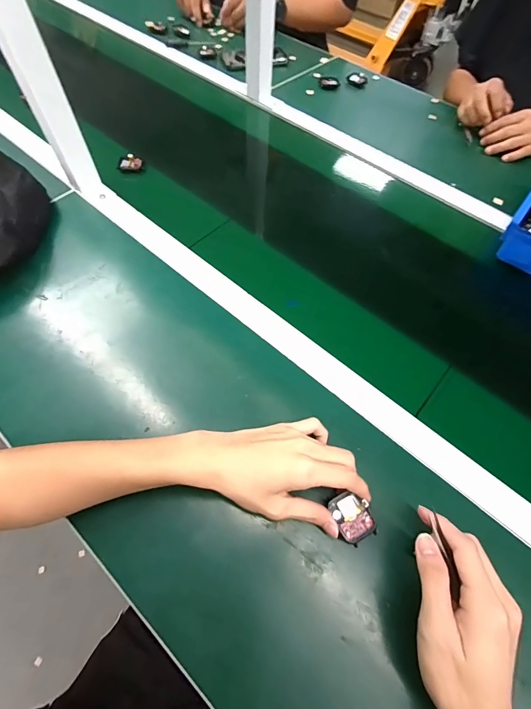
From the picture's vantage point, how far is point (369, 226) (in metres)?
1.338

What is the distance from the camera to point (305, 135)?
80.5 cm

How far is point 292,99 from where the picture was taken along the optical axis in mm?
798

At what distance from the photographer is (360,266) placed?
143.2 cm

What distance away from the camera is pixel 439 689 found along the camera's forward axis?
0.252 m

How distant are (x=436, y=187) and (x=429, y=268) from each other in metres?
0.622

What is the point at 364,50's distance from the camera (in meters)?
2.157

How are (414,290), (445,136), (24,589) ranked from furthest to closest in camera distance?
1. (414,290)
2. (24,589)
3. (445,136)

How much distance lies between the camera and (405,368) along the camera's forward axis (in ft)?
1.459

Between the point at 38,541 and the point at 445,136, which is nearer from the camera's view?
the point at 445,136

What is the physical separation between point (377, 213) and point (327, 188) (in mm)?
224

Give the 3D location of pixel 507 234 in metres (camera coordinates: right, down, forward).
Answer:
(0.371, -0.184, 0.512)

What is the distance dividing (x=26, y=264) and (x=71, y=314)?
0.185 m

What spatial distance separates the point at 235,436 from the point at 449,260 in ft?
3.601

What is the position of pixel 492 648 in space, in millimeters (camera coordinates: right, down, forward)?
(167, 216, 246)

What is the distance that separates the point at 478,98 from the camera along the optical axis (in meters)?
0.689

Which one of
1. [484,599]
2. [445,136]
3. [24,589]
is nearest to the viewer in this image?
[484,599]

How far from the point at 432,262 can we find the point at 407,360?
92.7 cm

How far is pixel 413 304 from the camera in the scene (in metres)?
1.326

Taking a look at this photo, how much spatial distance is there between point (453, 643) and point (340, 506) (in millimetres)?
125

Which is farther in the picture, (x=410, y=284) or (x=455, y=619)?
(x=410, y=284)

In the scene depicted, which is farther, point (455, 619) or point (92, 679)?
point (92, 679)

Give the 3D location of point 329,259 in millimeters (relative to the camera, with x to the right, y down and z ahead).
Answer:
(285, -420, 1489)
